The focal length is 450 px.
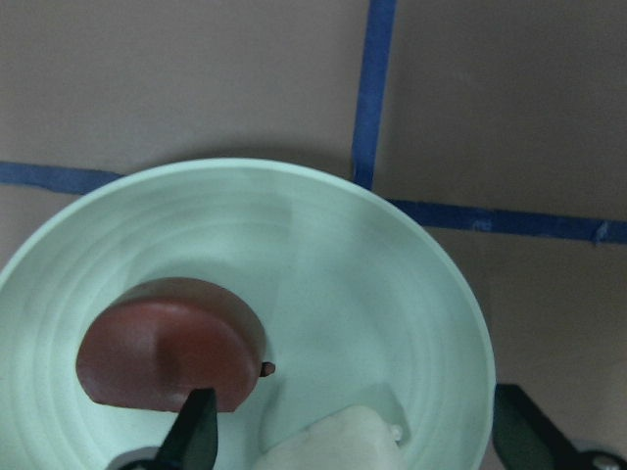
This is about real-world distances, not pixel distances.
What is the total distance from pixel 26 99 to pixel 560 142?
0.675 ft

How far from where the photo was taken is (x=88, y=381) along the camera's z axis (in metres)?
0.150

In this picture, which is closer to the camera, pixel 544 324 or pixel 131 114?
pixel 131 114

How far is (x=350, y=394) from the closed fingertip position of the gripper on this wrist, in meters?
0.040

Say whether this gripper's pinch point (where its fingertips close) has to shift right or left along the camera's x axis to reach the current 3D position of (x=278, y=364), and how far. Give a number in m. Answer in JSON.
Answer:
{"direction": "left", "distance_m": 0.028}

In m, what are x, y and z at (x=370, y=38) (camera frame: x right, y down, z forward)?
(0.020, -0.074, 0.169)

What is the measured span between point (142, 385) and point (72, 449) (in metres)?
0.072

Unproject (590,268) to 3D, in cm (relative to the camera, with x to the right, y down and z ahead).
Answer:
(12.0, 1.4, 19.8)

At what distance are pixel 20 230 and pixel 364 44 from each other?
0.151m

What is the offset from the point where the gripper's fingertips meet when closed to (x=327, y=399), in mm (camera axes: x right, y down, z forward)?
(-7, 14, 38)

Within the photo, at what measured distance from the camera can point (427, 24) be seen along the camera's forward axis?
169 millimetres

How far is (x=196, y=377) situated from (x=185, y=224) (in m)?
0.057

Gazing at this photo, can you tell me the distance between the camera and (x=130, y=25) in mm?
162

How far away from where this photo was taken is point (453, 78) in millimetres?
174

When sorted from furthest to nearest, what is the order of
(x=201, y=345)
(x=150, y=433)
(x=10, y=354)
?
1. (x=150, y=433)
2. (x=10, y=354)
3. (x=201, y=345)

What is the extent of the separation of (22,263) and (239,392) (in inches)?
3.38

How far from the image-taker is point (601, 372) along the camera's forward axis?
0.211 metres

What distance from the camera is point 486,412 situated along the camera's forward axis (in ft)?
0.593

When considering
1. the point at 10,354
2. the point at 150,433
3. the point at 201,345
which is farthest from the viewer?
the point at 150,433

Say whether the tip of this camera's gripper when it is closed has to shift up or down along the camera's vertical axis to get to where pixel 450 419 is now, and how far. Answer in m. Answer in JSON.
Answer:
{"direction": "down", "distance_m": 0.020}

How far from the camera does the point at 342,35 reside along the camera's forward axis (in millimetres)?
168

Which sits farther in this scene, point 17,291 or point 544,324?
point 544,324

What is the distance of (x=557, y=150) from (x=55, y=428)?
0.771 ft

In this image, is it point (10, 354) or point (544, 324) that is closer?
point (10, 354)

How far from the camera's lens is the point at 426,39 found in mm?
170

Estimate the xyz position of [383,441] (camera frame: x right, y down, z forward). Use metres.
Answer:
(0.027, 0.083, 0.185)

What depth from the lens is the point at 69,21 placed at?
0.160 m
